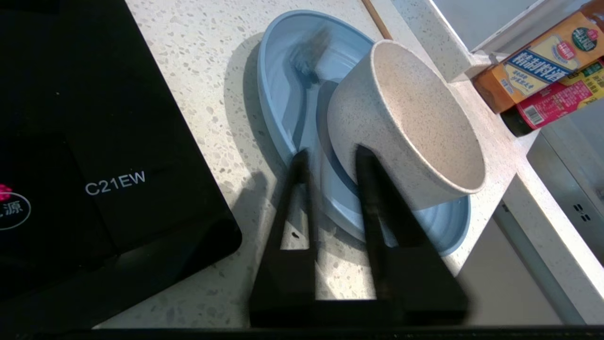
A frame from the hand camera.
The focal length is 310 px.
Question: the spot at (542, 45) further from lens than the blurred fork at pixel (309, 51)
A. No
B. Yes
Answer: B.

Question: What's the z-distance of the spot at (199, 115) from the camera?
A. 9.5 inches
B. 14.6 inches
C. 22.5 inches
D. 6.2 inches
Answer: D.

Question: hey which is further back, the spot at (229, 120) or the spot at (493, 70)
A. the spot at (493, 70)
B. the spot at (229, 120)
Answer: A.

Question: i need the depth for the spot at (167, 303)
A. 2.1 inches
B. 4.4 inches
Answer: B.

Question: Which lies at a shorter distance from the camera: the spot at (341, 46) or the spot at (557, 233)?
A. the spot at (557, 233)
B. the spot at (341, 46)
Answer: B.

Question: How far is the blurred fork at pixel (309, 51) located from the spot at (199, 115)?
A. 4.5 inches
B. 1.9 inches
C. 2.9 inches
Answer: A.

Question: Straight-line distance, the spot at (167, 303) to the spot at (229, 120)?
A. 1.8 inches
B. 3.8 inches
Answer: B.

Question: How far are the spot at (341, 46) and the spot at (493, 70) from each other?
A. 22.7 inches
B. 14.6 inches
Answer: B.

